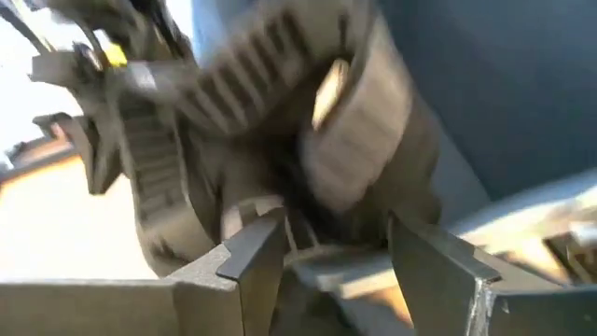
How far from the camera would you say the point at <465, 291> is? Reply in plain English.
The point at <465, 291> sits 0.06 m from the camera.

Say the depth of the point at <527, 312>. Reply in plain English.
The point at <527, 312> appears at a camera distance of 0.05 m.

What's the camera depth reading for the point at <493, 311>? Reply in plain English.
In this image, the depth of the point at <493, 311> is roughly 0.05 m.

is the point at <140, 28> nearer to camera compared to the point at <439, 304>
no

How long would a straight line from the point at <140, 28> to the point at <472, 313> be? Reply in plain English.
The distance separating the point at <140, 28> and the point at <472, 313> is roughly 0.38 m.

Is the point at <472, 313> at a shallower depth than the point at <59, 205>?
yes

